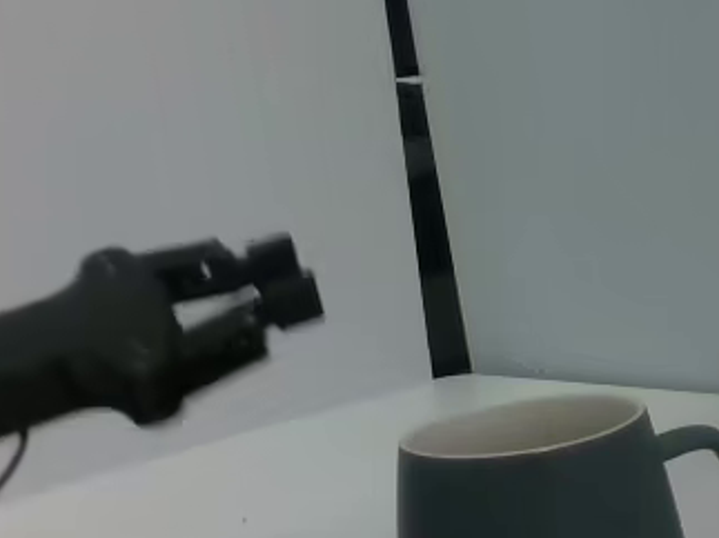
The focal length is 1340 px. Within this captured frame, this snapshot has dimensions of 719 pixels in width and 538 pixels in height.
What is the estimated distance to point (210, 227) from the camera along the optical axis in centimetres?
93.3

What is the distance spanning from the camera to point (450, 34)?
0.981 meters

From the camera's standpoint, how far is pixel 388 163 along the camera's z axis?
1017 millimetres

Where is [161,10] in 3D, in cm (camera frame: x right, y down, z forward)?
(-13.2, -17.3, 91.0)

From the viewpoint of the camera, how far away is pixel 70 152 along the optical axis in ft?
2.874

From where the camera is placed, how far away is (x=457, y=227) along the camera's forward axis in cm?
102.2

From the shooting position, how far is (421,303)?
40.78 inches

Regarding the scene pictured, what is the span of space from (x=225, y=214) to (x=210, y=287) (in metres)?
0.429

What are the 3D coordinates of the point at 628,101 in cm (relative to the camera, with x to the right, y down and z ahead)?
(17.0, -10.7, 84.2)

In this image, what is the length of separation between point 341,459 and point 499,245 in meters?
0.239

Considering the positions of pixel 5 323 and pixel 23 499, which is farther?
pixel 23 499

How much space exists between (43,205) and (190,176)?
10.4cm

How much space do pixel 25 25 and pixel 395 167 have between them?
11.59 inches

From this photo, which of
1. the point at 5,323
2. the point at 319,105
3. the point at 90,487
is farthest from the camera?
the point at 319,105

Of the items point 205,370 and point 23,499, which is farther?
point 23,499

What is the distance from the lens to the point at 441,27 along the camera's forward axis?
3.248ft

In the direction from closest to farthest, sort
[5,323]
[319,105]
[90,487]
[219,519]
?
[5,323], [219,519], [90,487], [319,105]

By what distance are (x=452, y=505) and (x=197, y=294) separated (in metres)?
0.155

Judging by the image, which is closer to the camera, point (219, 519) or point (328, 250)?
point (219, 519)

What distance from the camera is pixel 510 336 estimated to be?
0.994 m

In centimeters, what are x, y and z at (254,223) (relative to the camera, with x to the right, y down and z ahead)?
(-7.3, -3.2, 95.3)

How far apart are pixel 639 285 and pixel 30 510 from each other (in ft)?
1.320

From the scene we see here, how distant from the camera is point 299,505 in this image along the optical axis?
0.723m
